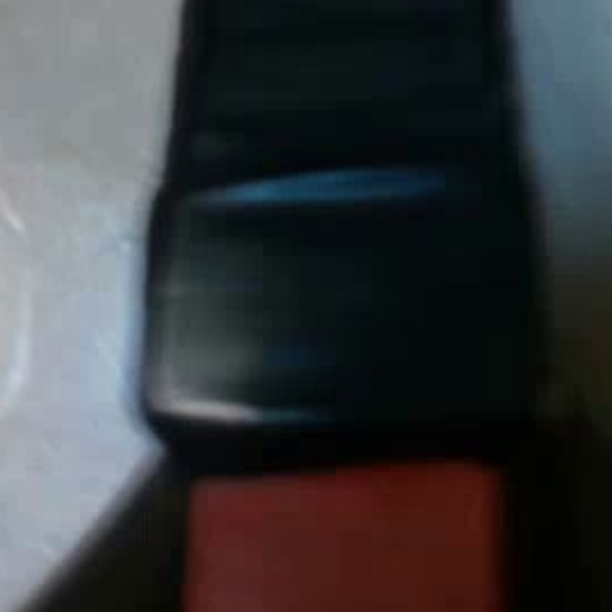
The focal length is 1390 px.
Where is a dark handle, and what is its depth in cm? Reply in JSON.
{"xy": [343, 279], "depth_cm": 8.9}
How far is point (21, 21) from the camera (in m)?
0.131
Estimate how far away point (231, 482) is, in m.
0.088
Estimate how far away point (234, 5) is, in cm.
9.5
